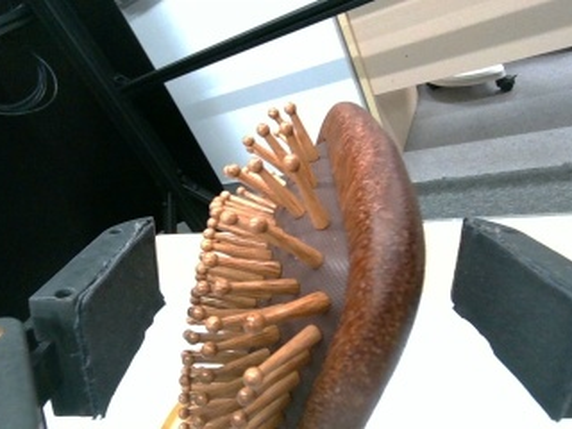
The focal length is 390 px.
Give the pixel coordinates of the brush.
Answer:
(367, 269)

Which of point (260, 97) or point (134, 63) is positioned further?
point (260, 97)

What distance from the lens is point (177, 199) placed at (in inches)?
58.01

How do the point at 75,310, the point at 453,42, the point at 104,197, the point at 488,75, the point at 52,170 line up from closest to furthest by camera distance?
the point at 75,310 < the point at 453,42 < the point at 52,170 < the point at 104,197 < the point at 488,75

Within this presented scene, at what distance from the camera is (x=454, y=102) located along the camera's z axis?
5.518 ft

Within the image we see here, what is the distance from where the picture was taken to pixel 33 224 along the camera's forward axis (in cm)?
118.8

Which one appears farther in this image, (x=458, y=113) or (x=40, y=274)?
(x=458, y=113)

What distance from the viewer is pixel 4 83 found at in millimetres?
1133

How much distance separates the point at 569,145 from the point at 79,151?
1578 millimetres

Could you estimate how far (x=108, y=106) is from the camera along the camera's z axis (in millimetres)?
1281

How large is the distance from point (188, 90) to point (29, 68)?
21.53 inches

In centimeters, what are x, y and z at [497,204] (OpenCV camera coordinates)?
(62.3, -2.9, 116.5)

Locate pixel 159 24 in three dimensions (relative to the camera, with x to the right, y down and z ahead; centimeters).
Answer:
(-44.8, -67.6, 135.4)

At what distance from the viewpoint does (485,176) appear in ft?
4.197

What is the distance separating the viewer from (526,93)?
1.514 meters

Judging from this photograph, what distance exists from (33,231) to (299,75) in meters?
1.005

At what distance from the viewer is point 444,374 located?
241 millimetres

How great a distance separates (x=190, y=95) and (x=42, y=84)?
0.527 meters
